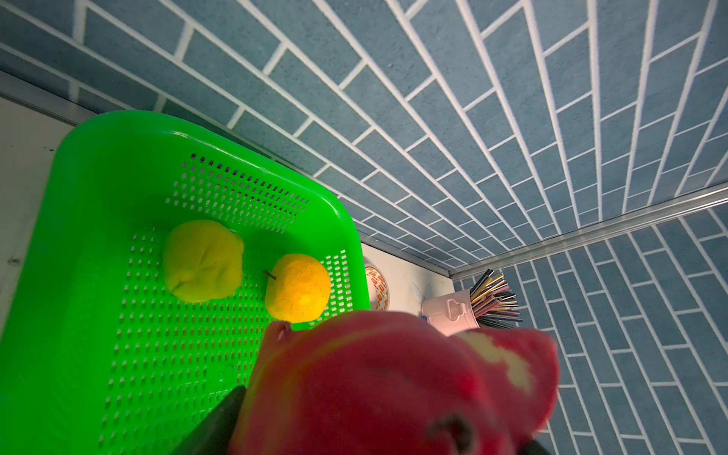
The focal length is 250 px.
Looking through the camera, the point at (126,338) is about 21 centimeters away.
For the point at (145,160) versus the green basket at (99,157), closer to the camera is the green basket at (99,157).
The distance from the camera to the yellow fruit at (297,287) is 27 centimeters.
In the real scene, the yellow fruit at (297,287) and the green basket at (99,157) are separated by 18 centimeters, point to point.
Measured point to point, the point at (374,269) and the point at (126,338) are 35 centimeters apart.
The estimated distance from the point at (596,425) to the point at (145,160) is 92 centimeters.
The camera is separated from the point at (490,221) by 57 centimeters.
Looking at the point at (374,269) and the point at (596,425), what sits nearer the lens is the point at (374,269).
